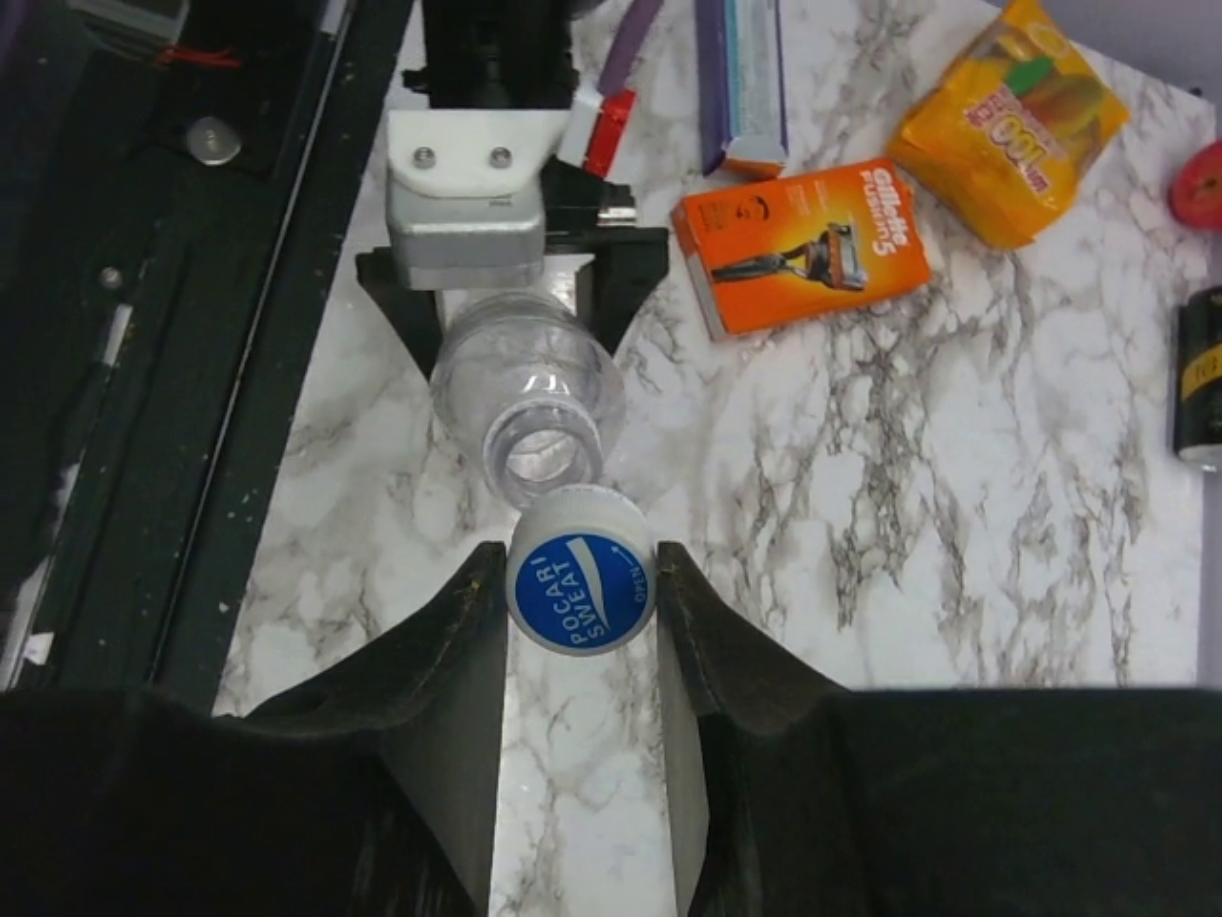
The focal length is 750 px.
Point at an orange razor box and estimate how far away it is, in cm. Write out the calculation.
Position in the image: (804, 247)
Endpoints: (785, 178), (817, 313)
Apparent size = √((817 − 785)² + (313 − 178)²) = 139 px
Real size ≈ 9.9 cm
Distance = focal length × real size / apparent size = 750 × 9.9 / 139 = 53.4 cm
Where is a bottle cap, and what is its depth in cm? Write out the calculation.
Position in the image: (579, 583)
Endpoints: (580, 486), (580, 654)
Apparent size = 654 − 486 = 168 px
Real size ≈ 3.1 cm
Distance = focal length × real size / apparent size = 750 × 3.1 / 168 = 13.8 cm
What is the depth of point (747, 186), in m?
0.520
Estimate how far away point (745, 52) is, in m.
0.516
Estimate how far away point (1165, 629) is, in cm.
59.5
